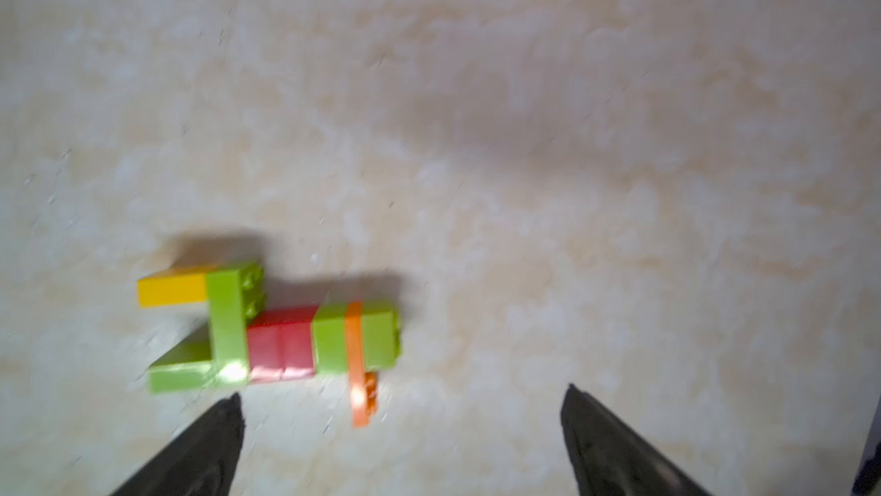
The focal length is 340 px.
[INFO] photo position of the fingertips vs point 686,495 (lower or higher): higher
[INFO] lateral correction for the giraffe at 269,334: left
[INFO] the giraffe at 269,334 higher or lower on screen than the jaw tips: higher
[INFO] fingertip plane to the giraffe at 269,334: 3.5 inches
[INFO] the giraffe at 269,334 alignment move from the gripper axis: left 3.1 inches, then down 2.2 inches
